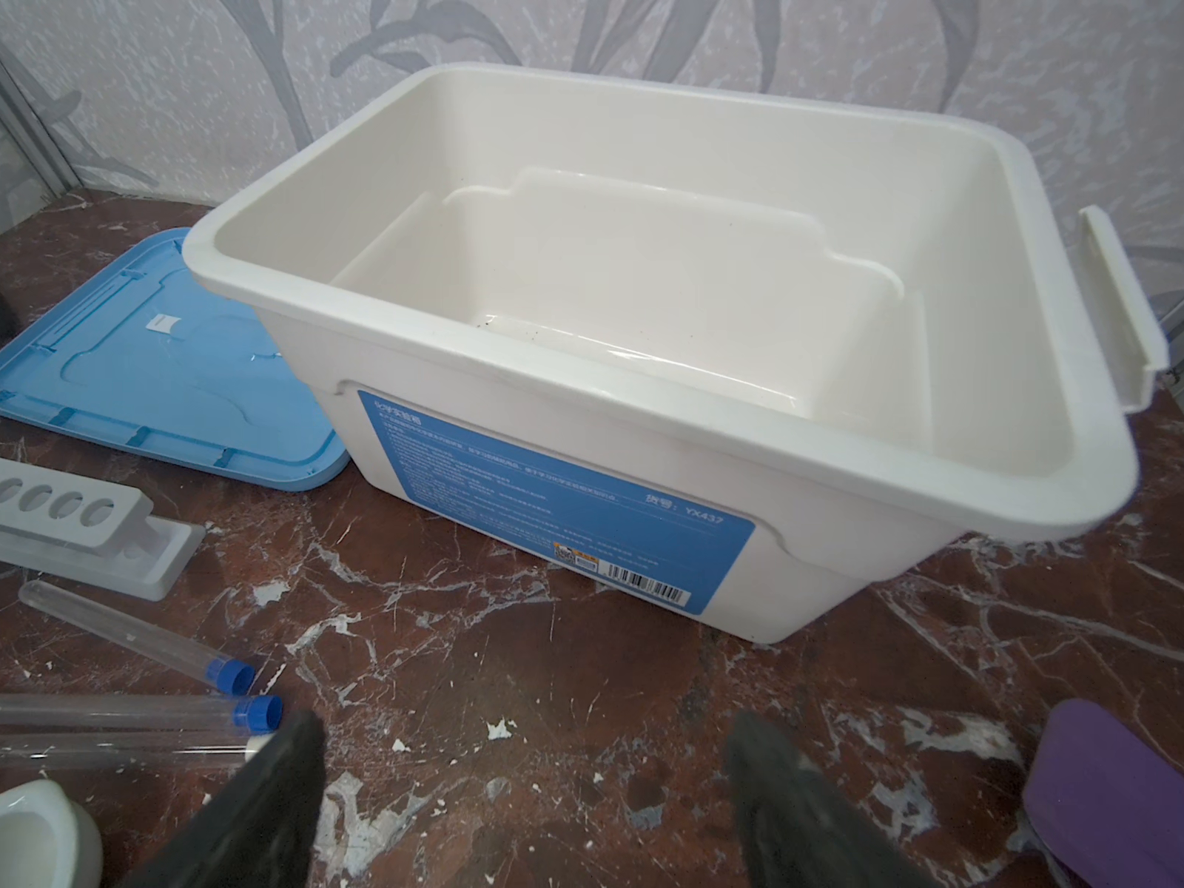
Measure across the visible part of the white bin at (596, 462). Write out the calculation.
True size ≈ 26.6 cm
Edges: (642, 597), (699, 90)
Apparent size = √((699 − 642)² + (597 − 90)²) = 510 px
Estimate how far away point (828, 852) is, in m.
0.063
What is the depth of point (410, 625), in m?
0.287
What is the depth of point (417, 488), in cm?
29.7
